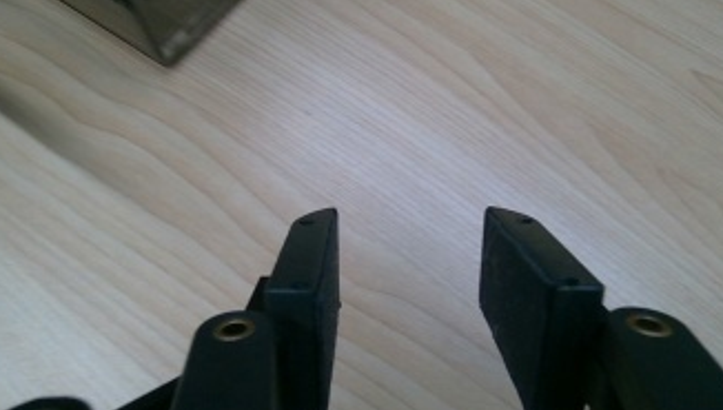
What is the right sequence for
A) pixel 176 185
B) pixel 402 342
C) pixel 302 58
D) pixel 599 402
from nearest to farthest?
1. pixel 599 402
2. pixel 402 342
3. pixel 176 185
4. pixel 302 58

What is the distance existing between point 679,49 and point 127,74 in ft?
0.820

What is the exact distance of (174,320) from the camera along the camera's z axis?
17.3cm

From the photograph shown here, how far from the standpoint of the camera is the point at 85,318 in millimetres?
172

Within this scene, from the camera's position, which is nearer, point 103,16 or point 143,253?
point 143,253

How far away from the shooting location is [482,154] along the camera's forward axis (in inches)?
7.84

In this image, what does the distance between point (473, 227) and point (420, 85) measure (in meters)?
0.068

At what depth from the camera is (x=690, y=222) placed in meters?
0.190

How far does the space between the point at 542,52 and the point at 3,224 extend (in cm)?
23.5

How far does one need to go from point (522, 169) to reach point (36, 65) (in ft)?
0.697

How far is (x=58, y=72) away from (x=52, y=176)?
0.164 feet

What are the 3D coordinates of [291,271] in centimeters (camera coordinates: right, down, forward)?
(-1.1, 1.1, 7.7)

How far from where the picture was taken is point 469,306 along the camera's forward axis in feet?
0.578

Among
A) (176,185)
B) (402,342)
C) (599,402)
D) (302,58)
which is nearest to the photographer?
(599,402)

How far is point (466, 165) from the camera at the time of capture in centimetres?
19.7

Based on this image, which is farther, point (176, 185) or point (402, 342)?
point (176, 185)

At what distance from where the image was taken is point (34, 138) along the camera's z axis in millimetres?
198

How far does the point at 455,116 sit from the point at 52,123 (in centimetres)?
16.8

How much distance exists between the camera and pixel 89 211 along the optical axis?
187mm

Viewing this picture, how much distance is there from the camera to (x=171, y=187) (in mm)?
191

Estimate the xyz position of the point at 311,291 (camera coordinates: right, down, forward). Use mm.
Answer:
(-7, 13, 72)

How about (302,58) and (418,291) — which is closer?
(418,291)

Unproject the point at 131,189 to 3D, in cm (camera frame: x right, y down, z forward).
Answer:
(-9.0, -0.6, 19.1)
